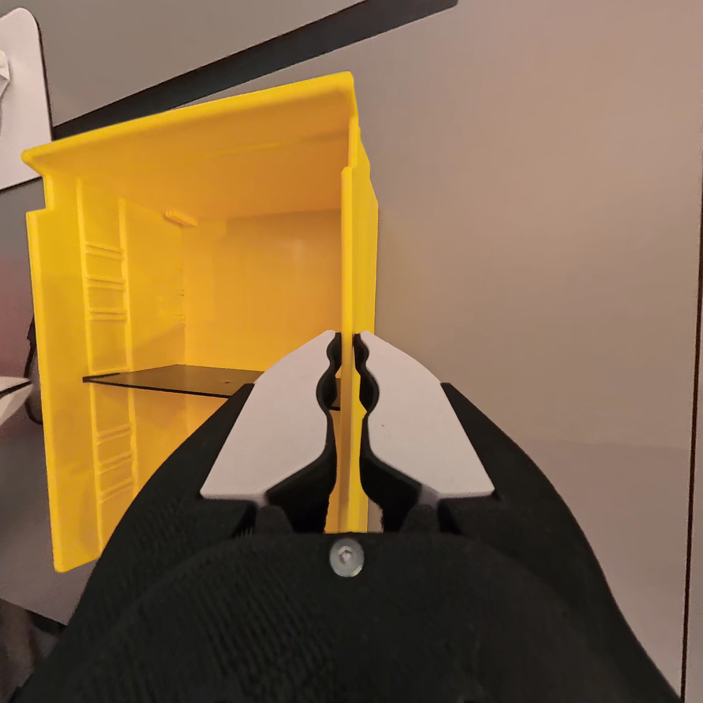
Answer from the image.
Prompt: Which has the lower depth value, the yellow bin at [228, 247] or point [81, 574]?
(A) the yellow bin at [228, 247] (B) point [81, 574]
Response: A

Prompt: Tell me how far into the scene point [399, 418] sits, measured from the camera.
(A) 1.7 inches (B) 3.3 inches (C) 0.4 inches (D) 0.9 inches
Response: B

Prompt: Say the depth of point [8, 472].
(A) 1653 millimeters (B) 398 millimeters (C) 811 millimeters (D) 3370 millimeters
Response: B

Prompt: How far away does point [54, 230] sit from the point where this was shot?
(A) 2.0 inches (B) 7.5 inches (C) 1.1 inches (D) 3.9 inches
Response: B

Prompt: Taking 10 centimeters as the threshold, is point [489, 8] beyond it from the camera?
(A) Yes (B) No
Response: A

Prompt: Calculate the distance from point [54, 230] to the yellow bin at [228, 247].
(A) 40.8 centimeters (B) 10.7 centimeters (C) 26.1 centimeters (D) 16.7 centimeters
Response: B

